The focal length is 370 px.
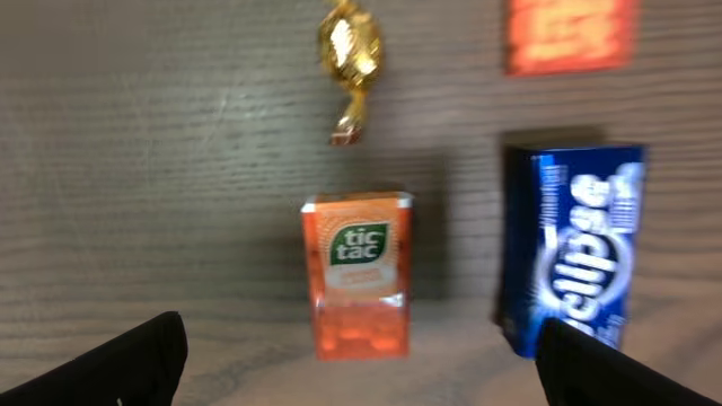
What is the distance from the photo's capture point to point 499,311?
152 mm

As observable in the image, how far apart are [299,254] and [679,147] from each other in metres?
0.15

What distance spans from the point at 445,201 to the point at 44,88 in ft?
0.48

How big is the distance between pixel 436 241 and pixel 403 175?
3.0cm

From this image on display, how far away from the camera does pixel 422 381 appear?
157mm

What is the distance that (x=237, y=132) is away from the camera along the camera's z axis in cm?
13.0

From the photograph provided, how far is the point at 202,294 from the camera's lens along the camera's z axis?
0.471 ft

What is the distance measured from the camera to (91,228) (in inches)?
5.34

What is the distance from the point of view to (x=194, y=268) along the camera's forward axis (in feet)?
0.46

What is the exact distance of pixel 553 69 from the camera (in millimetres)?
127

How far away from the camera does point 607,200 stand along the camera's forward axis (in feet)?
0.40

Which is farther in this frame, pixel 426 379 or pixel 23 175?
pixel 426 379

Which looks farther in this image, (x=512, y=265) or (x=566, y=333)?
(x=512, y=265)

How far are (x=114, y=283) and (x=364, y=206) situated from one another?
0.10 metres

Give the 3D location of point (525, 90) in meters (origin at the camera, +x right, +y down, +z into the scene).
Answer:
(0.062, -0.041, 0.132)

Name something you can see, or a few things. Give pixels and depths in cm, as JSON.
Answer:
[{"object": "blue gum pack", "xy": [575, 262], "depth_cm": 12.5}, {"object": "gold wrapped candy", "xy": [346, 62], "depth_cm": 11.4}]

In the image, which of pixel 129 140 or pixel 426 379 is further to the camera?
pixel 426 379

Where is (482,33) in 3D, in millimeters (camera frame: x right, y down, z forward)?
(45, -60, 127)
